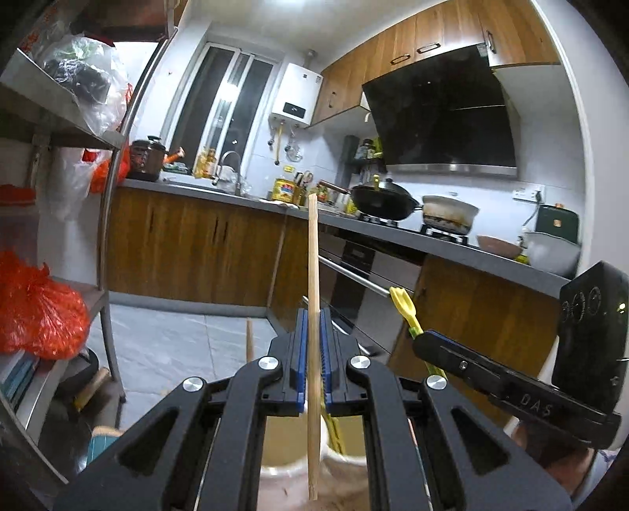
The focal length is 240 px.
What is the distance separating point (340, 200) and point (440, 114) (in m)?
0.997

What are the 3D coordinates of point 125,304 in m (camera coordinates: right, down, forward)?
(-1.181, 0.293, 1.180)

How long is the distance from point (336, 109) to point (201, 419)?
182.6 centimetres

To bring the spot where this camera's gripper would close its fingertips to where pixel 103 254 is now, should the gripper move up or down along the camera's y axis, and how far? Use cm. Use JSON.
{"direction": "up", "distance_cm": 4.4}

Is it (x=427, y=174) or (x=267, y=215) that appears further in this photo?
(x=267, y=215)

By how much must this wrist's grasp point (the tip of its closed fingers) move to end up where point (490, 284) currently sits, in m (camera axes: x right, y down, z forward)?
(0.410, 0.027, 0.311)

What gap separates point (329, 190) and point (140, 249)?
4.670ft

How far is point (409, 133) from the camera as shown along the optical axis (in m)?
1.168

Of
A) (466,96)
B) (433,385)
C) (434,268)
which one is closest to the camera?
(433,385)

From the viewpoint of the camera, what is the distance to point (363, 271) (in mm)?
845

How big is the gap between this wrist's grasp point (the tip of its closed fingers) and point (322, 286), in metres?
0.939

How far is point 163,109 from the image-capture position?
1.303 meters

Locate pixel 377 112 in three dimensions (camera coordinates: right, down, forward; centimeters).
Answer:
(40.8, -89.7, 126.3)

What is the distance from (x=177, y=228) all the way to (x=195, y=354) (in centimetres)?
71.3

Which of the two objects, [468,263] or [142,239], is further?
[142,239]

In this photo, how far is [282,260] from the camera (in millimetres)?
1493

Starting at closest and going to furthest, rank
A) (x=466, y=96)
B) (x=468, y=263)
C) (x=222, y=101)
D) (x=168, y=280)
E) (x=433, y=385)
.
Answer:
(x=433, y=385), (x=468, y=263), (x=466, y=96), (x=168, y=280), (x=222, y=101)

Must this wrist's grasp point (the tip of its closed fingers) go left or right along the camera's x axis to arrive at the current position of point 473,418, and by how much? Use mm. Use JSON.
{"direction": "right", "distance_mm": 48}

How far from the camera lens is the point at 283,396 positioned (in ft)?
0.225

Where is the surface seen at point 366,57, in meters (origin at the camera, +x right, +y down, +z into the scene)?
(0.380, -1.383, 1.212)

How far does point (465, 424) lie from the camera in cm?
4.9

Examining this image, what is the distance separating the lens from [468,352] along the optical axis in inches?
4.76

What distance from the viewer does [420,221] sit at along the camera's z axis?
125.8cm

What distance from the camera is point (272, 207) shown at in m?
1.452

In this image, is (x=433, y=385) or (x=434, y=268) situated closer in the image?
(x=433, y=385)

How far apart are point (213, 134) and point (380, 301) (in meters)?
1.893

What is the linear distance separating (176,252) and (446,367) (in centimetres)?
145.4
